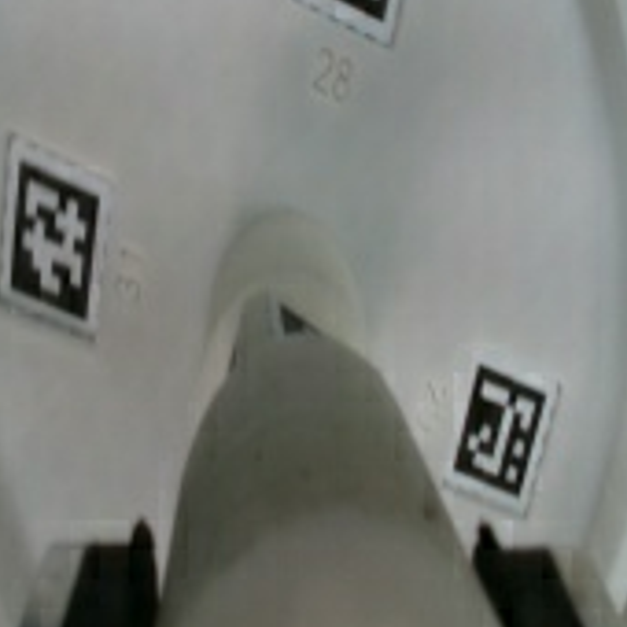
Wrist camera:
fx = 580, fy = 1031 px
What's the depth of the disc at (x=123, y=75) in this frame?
Looks like 6 inches.
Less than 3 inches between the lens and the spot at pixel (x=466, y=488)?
no
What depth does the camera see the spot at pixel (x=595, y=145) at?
It's roughly 6 inches from the lens.
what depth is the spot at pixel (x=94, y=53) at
That's 6 inches.
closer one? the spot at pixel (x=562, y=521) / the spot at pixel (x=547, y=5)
Pretty sure it's the spot at pixel (x=547, y=5).
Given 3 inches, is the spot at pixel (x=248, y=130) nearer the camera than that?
no
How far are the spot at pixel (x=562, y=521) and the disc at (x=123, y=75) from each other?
Around 6 inches.
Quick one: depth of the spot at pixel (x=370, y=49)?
About 6 inches.
